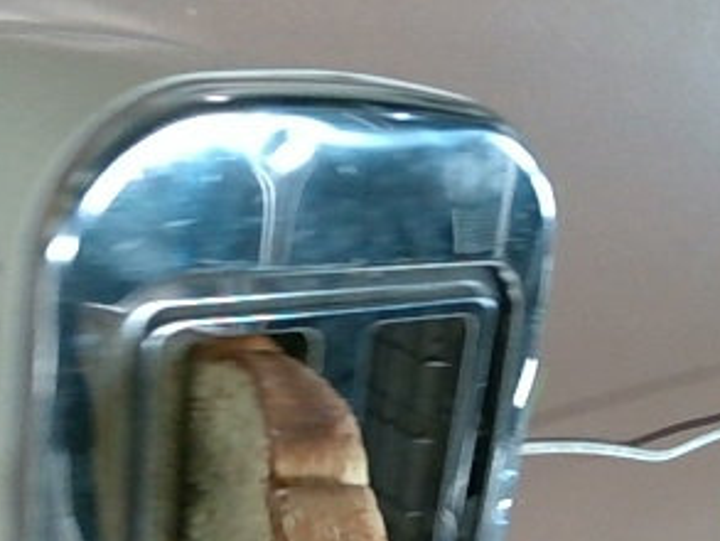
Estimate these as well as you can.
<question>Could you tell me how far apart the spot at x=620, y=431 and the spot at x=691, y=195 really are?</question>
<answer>about 159 mm</answer>
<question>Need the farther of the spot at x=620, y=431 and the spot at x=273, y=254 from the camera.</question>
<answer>the spot at x=620, y=431</answer>
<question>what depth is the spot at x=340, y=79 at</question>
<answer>about 226 mm</answer>
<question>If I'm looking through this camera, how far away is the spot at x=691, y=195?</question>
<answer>about 604 mm</answer>
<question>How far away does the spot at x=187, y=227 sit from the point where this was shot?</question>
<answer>about 199 mm</answer>
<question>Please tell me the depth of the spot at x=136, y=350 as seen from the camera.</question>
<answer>about 198 mm</answer>
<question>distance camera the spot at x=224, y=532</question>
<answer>about 190 mm</answer>
